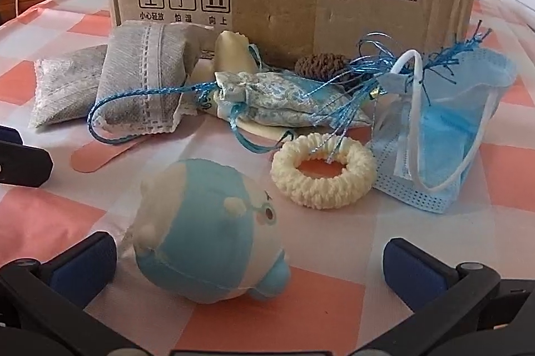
**Question:** How much distance separates the camera from the blue-and-cream plush toy? No need to be exact.
**Answer:** 104 mm

**Question:** Would a ruler show the blue-and-cream plush toy as wider than 60 mm? Return a boolean.
**Answer:** False

